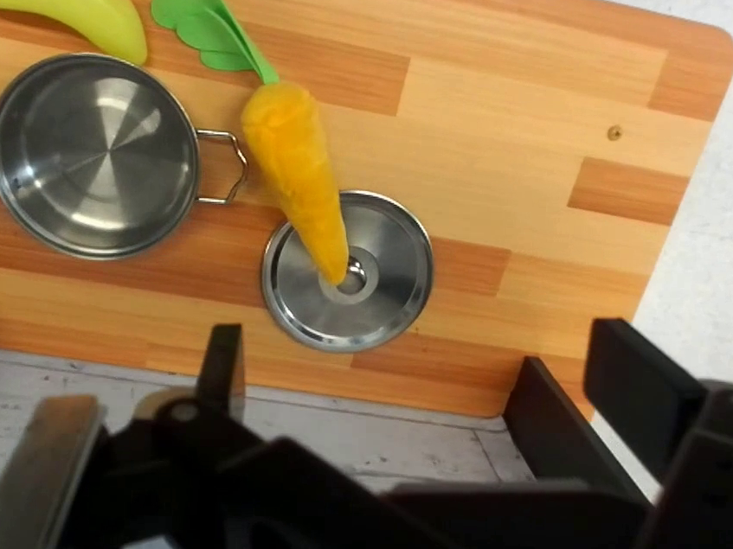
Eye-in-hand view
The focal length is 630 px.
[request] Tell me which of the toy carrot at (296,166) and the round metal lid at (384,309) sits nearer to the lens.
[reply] The toy carrot is closest.
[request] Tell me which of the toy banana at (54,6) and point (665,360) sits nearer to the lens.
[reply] Point (665,360) is closest.
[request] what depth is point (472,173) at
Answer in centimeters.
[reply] I'd say 37.3 cm.
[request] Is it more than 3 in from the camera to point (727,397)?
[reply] Yes
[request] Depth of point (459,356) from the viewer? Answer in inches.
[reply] 16.4 in, roughly.
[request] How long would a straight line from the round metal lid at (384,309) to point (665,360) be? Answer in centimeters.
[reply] Roughly 25.4 cm in a straight line.
